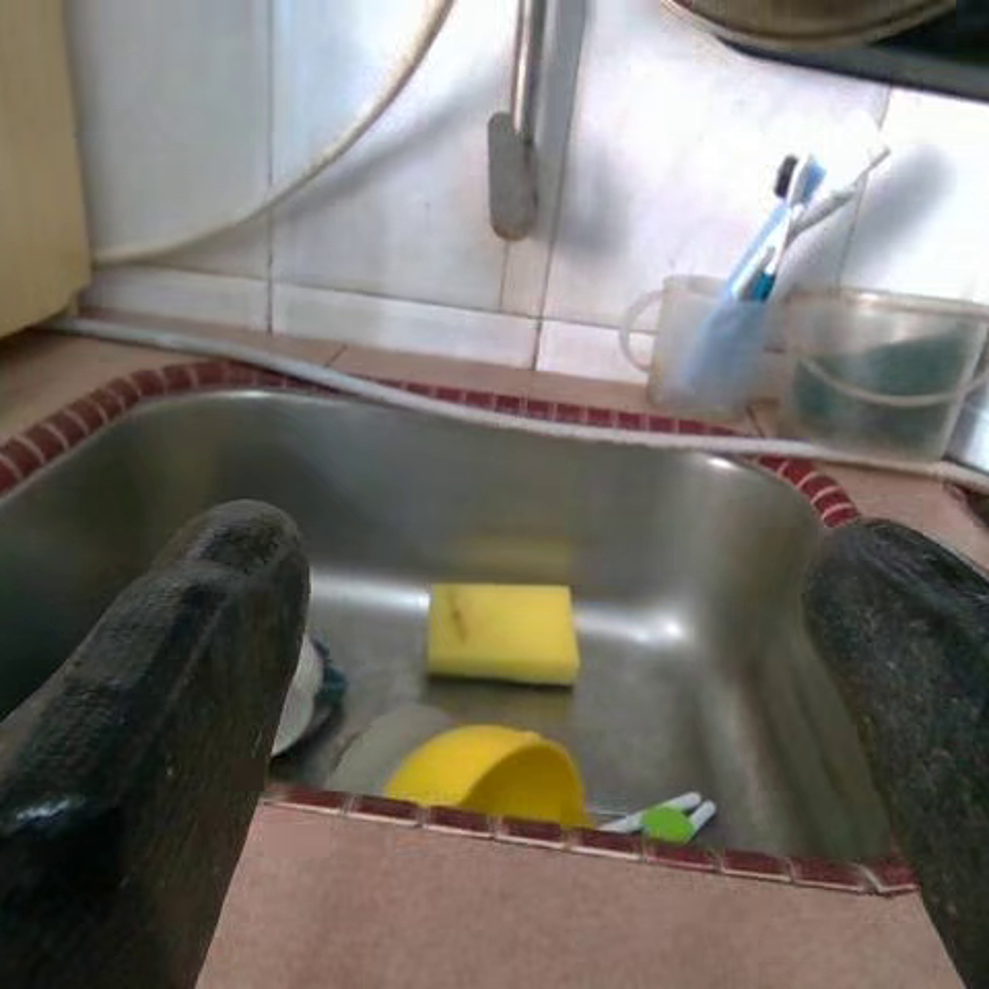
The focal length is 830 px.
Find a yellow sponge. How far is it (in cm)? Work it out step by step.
Position in the image: (491, 629)
Edges: (428, 629), (572, 636)
Size in pixels = sqrt((572 - 428)^2 + (636 - 629)^2) = 144 px
Real size ≈ 9.0 cm
Distance from the camera = focal length * real size / size in pixels = 830 * 9.0 / 144 = 51.9 cm
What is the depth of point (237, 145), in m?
0.531
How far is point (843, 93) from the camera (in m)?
0.500
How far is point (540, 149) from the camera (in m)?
0.524
